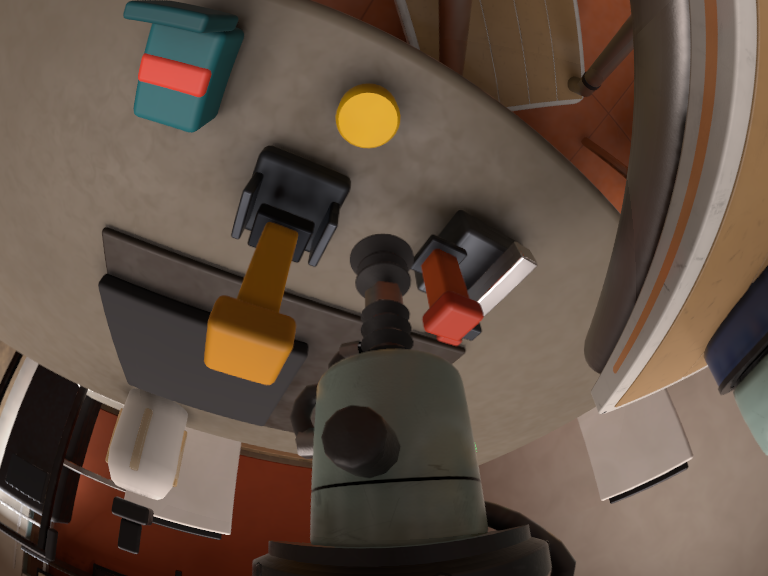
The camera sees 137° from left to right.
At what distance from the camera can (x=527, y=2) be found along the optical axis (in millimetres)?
547

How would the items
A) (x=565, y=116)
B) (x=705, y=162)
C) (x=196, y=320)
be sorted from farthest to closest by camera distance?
(x=565, y=116) → (x=196, y=320) → (x=705, y=162)

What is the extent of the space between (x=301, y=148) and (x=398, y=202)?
11.7 centimetres

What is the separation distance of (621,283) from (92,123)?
0.52 meters

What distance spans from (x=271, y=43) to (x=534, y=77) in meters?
0.82

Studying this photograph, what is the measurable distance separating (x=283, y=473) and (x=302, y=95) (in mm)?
3494

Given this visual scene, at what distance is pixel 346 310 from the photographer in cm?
45.6

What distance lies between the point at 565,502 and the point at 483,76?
3.22 m

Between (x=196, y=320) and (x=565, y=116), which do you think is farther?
(x=565, y=116)

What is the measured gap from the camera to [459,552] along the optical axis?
0.04 meters

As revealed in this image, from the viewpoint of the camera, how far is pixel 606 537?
161.6cm

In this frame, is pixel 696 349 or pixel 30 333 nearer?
pixel 696 349

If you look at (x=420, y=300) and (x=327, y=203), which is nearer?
(x=327, y=203)

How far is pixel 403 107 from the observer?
263 mm

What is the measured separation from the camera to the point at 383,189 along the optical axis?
325mm

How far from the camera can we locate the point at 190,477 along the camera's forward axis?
3.660 feet

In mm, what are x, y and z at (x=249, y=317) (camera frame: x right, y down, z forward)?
(-76, 17, 170)

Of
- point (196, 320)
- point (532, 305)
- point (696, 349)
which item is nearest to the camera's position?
point (696, 349)

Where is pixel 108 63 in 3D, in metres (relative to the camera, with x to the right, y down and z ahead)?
(-0.281, -0.229, 0.181)

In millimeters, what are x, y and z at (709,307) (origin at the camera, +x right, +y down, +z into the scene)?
(204, 12, 126)

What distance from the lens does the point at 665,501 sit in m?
1.35

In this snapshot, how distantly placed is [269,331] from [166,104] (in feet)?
0.68

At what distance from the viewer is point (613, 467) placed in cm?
111.3
